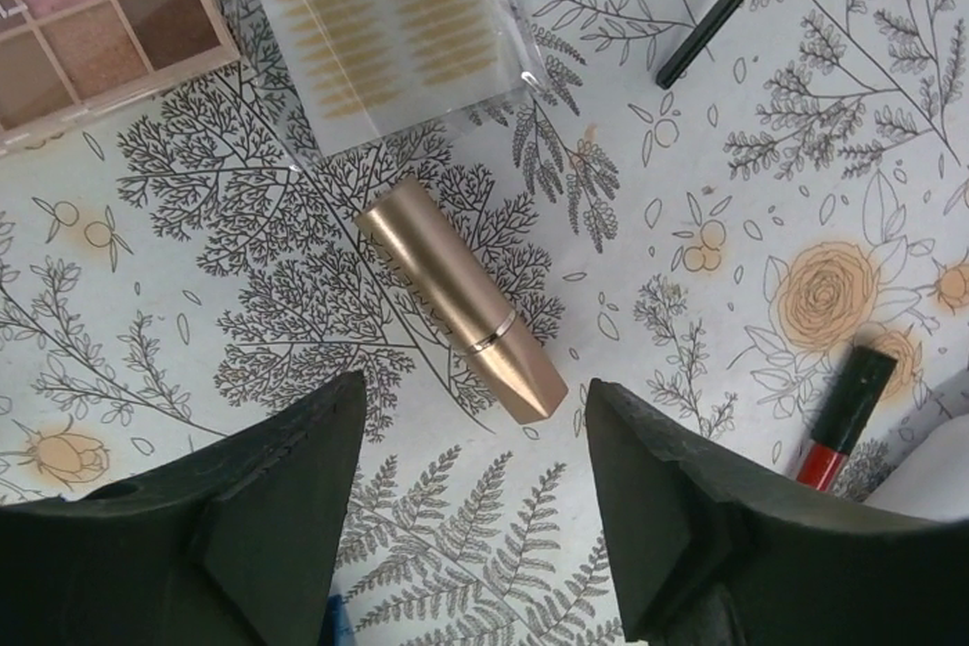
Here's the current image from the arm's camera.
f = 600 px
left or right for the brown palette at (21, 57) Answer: left
